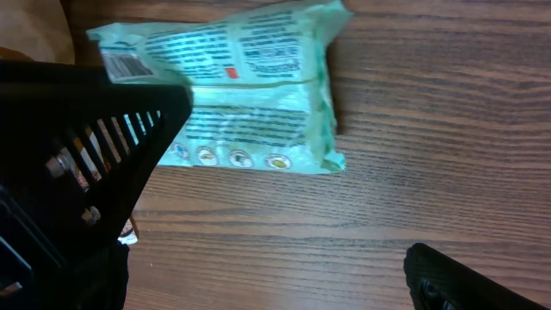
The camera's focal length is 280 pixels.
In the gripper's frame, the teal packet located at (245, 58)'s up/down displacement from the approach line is 6.0cm up.
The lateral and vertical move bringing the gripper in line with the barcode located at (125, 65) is 7.2cm left and 5.4cm up.
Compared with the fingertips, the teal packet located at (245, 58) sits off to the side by 1.1cm left.
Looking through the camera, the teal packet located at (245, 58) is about 10.9cm away.
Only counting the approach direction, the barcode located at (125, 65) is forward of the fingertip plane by 6.8cm.
